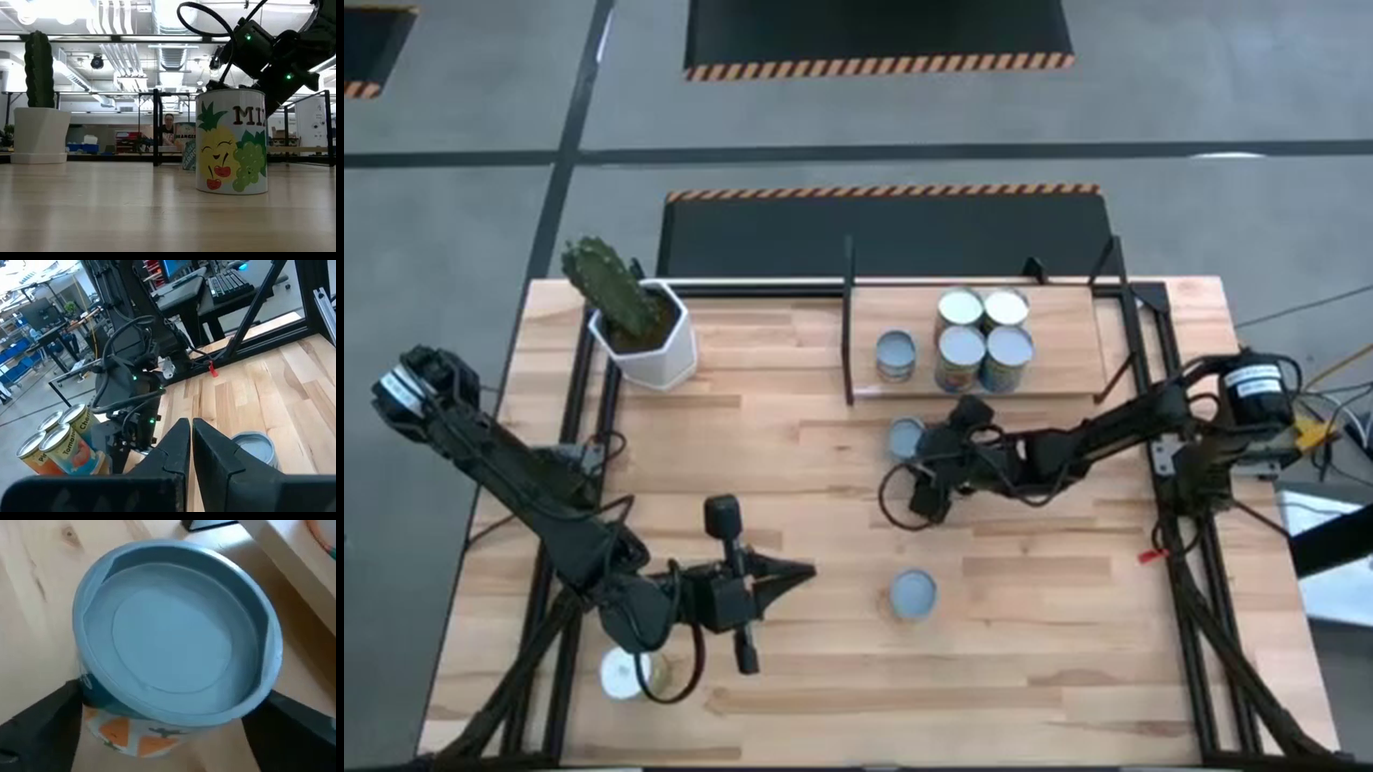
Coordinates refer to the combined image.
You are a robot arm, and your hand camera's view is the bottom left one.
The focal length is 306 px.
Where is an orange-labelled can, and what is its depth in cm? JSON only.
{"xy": [175, 657], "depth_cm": 8.8}
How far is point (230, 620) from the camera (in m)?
0.096
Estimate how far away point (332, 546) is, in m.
0.135
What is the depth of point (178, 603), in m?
0.096
